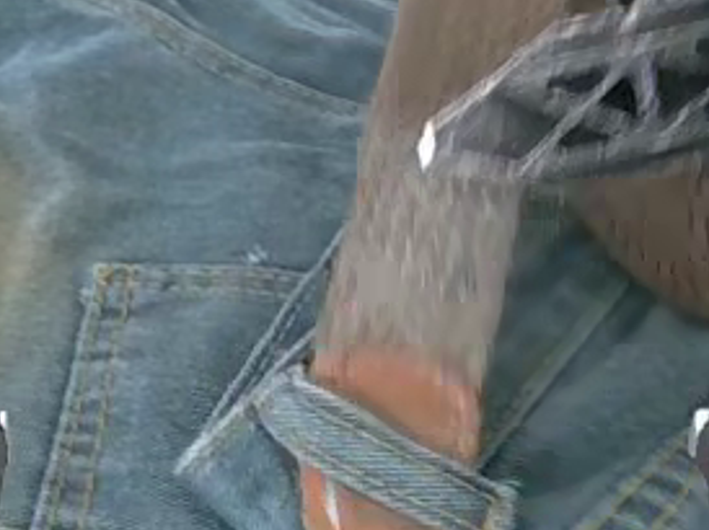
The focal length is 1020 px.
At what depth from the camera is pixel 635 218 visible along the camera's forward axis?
0.710ft

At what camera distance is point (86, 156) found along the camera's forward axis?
0.831 ft

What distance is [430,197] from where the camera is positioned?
0.187m

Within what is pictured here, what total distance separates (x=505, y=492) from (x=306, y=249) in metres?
0.087

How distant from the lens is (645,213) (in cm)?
21.5

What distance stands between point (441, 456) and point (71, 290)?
9.1cm

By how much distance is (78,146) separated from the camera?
25.5 cm

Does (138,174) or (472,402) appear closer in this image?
(472,402)

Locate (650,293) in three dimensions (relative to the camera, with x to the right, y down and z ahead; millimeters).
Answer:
(62, 6, 222)

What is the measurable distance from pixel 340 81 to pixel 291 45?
0.90 inches

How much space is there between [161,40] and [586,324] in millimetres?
154

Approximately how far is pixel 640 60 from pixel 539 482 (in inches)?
2.92

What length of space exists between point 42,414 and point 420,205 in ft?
0.263

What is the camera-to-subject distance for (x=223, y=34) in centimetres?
31.2

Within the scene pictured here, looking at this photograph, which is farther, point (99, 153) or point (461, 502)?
point (99, 153)

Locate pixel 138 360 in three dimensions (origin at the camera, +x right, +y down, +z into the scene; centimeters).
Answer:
(-4.3, 1.9, 20.0)

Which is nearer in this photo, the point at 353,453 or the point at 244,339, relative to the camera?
the point at 353,453

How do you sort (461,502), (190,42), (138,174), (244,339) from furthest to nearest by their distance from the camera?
(190,42) > (138,174) > (244,339) > (461,502)

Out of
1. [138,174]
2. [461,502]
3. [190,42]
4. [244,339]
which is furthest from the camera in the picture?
[190,42]

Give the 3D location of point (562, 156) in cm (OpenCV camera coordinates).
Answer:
(3.6, -1.9, 18.5)

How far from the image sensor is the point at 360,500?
168 mm

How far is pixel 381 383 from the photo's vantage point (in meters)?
0.178

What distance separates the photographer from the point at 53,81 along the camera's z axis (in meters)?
0.270
